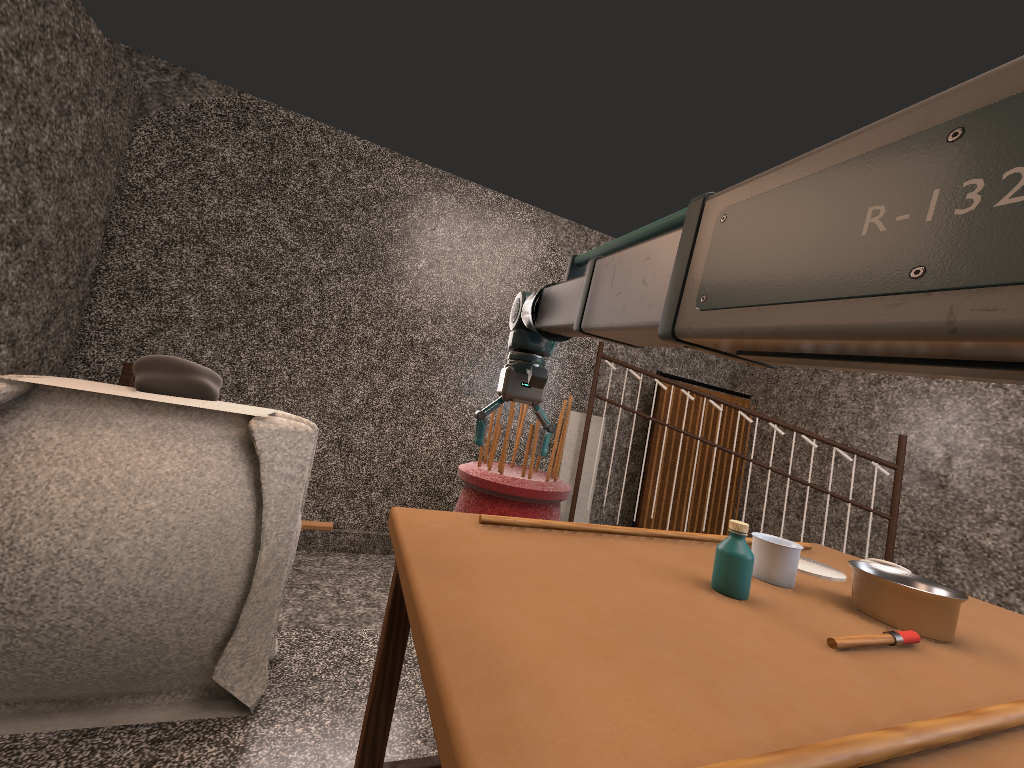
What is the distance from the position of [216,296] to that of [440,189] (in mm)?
1581

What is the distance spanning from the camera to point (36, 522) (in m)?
0.997

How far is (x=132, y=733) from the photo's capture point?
3.621 ft

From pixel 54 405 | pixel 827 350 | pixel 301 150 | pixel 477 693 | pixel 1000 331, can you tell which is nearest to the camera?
pixel 1000 331

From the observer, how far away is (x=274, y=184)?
8.139 ft

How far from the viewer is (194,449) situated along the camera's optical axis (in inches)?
46.77

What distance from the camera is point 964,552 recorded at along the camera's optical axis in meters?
2.242

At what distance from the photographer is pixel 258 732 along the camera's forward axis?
1.178m

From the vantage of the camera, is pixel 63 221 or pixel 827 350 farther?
pixel 63 221

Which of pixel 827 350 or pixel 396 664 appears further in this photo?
pixel 396 664

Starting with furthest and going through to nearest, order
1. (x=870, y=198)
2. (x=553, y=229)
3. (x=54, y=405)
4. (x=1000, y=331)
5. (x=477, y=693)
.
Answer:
(x=553, y=229) > (x=54, y=405) > (x=477, y=693) > (x=870, y=198) > (x=1000, y=331)

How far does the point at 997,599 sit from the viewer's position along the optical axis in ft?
6.896

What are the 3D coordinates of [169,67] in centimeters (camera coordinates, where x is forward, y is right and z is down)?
(229.2, -195.1, -180.3)

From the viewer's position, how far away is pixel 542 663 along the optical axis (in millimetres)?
459

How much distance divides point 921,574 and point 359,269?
392.6 centimetres

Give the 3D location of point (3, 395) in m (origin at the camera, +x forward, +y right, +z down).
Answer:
(1.031, -1.303, 0.029)

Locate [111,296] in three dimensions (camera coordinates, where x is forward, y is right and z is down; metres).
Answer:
(2.201, -2.191, -0.479)

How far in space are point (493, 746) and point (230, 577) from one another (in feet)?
4.026

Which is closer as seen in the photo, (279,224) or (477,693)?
(477,693)

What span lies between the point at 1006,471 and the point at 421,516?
3.120 m

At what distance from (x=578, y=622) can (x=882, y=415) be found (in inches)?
126.80

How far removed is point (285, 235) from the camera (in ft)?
8.211

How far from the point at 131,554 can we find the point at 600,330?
1.361 meters
